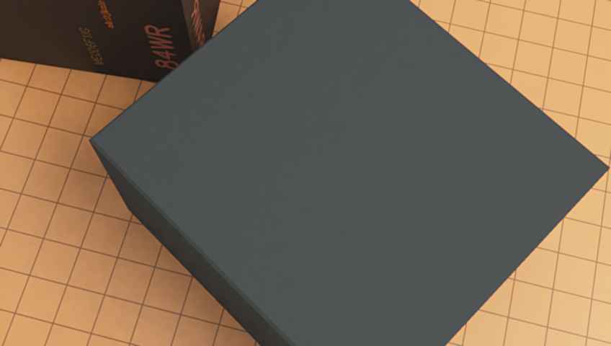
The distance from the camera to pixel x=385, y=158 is 8.1 inches.
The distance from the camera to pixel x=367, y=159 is 8.1 inches.
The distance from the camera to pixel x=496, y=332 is 9.8 inches.
